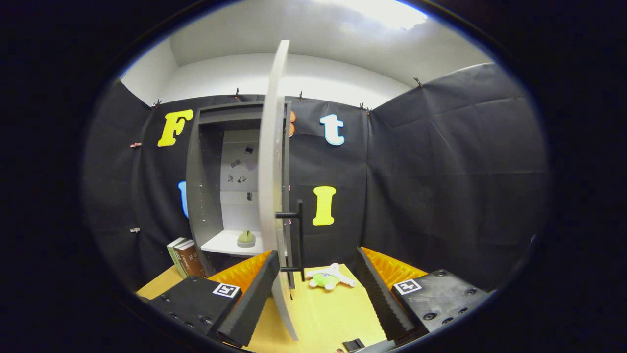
pixel 401,84 vs the tall grey cabinet at 210,196, which is further away
pixel 401,84

Please tell me the depth of pixel 383,85 as seen from the camera. (in centimeters)
132.5 centimetres

Which of these two is further from the camera: pixel 331,68, pixel 187,230?
pixel 331,68

What depth would a depth sensor at the camera report for pixel 226,223 in centimeters?
74.6 centimetres

Distance, pixel 331,68 to pixel 226,223 in centimeters?
170.7 centimetres

